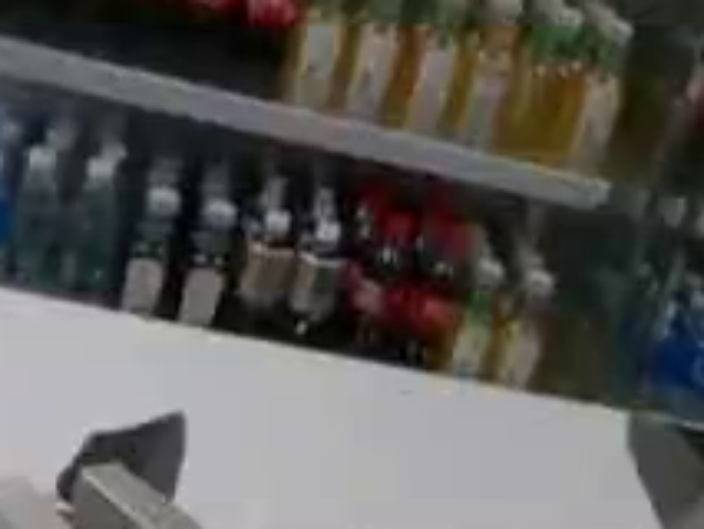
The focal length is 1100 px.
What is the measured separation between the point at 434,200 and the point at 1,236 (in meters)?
0.563

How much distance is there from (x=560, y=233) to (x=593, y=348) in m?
0.173

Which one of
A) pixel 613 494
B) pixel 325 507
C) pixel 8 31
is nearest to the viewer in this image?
pixel 325 507

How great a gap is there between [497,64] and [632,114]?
0.611ft

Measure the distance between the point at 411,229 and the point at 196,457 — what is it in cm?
93.5

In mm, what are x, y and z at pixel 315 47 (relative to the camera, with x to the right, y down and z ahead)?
(-43, -259, 1284)

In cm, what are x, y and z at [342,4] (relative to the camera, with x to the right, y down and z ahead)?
(-1.1, -31.1, 128.7)

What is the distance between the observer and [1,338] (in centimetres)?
53.4

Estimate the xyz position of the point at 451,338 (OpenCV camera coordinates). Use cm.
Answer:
(12.9, 9.4, 143.1)

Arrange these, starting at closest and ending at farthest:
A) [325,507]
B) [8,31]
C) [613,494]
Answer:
[325,507] < [613,494] < [8,31]

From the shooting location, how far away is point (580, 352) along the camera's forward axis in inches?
55.68

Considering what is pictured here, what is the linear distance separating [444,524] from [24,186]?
0.929 m

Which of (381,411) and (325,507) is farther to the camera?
(381,411)

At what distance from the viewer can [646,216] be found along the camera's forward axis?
131.1 cm

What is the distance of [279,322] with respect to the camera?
1.402 metres

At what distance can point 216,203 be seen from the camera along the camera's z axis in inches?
53.46

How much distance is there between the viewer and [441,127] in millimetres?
1348

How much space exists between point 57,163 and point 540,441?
875 millimetres

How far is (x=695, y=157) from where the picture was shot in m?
1.277

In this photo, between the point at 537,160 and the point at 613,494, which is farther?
the point at 537,160

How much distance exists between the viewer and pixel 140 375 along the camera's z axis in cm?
53.6

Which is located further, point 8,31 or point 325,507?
point 8,31

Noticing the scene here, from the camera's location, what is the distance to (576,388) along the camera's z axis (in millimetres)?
1413
